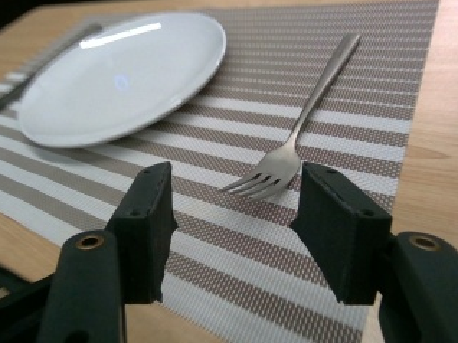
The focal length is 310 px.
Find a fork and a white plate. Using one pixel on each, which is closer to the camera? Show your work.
Fork: at (270, 176), depth ≈ 18.2 cm
White plate: at (137, 69), depth ≈ 30.5 cm
Comparison: 18.2 < 30.5
Answer: fork
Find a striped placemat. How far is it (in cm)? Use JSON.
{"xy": [245, 286], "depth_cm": 14.5}
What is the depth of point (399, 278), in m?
0.063
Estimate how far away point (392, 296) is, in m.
0.067
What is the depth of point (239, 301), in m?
0.141
